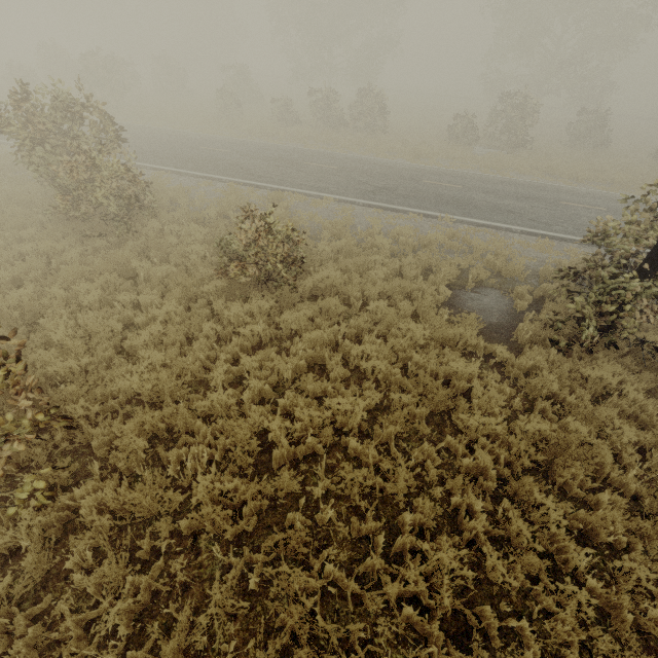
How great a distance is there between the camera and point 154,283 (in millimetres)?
7758

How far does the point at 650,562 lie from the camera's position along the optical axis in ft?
13.3

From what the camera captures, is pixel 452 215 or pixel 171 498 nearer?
pixel 171 498

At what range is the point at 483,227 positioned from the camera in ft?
39.2

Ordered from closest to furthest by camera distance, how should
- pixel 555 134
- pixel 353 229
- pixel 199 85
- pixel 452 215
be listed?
pixel 353 229 < pixel 452 215 < pixel 555 134 < pixel 199 85

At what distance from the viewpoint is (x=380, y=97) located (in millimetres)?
22734

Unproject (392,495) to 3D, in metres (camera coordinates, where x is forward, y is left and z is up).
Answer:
(4.70, -0.90, -2.37)

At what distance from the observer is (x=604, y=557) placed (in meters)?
4.26

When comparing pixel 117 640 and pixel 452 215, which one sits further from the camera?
pixel 452 215

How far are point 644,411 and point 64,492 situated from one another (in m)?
9.18

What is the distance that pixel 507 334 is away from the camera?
770cm

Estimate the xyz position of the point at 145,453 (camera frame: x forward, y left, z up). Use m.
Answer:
(4.93, 2.75, -1.87)

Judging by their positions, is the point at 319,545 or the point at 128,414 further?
the point at 128,414

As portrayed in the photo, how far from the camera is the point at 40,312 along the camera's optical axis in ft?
22.6

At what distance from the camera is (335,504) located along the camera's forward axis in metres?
4.55

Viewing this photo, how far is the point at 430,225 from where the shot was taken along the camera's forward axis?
11836 mm

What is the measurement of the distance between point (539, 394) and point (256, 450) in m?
5.20

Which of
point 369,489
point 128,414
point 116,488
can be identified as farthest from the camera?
point 128,414

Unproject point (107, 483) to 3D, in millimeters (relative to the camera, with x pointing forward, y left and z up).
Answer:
(4168, 2807, -1960)
